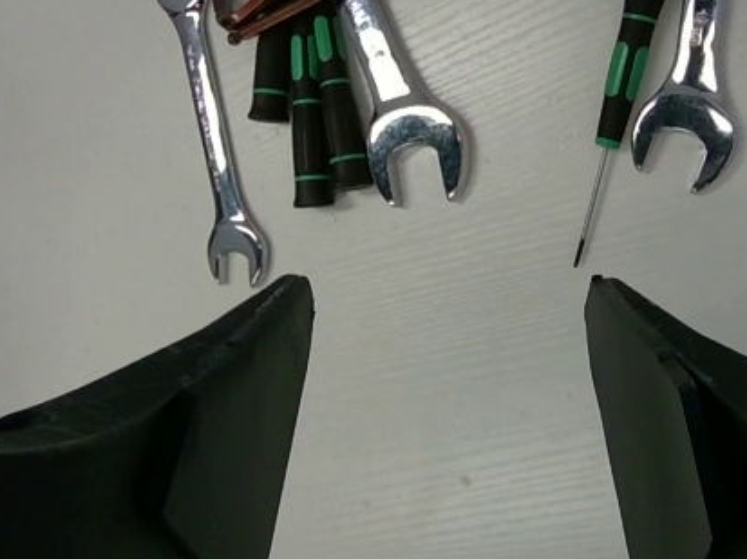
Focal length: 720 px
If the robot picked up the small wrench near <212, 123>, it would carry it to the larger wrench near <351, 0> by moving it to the right in the frame.
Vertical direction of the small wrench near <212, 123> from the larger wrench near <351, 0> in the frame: down
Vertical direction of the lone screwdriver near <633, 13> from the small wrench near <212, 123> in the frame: up
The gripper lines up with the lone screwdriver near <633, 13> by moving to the right.
